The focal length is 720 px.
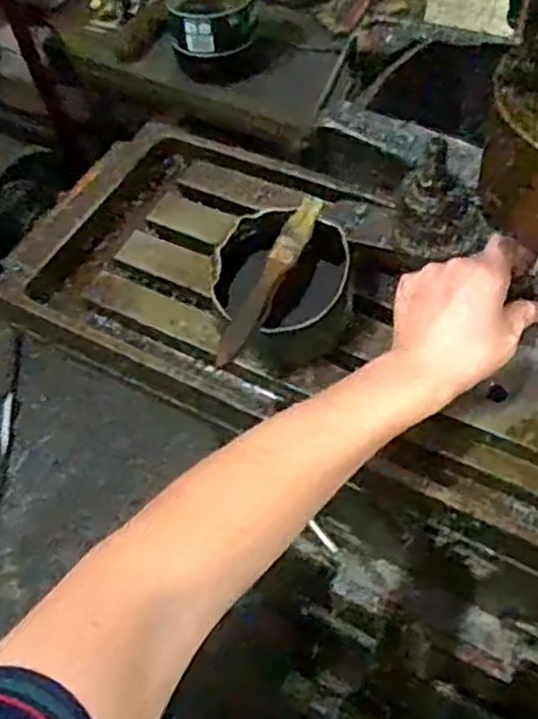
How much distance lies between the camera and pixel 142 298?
1.970 ft

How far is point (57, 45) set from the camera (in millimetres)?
1708

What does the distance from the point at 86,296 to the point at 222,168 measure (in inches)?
7.10

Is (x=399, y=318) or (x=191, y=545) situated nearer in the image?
(x=191, y=545)

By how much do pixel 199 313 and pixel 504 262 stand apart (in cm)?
24.4

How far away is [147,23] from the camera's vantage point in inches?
62.98

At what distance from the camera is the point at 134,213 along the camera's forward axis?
27.30 inches

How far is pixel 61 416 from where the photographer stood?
155.3 cm

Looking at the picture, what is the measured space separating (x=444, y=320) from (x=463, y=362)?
28 millimetres

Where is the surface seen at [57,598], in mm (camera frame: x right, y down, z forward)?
(-87, 98, 310)

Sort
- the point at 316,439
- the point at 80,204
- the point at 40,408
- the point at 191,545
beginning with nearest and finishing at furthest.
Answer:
the point at 191,545, the point at 316,439, the point at 80,204, the point at 40,408

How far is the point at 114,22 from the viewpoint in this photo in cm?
156.3

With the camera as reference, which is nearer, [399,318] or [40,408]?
[399,318]

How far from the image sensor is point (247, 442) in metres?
0.39

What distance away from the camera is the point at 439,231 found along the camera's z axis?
19.53 inches

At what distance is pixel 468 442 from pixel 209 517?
0.21m

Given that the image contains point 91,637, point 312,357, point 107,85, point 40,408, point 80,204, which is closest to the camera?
point 91,637

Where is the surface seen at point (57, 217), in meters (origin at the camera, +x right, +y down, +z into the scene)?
(-0.196, -0.131, 0.659)

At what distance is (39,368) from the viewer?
5.165 ft

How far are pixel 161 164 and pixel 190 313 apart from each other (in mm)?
198

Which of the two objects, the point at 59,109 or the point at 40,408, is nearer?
the point at 40,408

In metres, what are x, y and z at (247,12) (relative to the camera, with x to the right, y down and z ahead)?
(-0.043, -0.690, 1.374)

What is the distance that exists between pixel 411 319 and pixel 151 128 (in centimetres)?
42.2
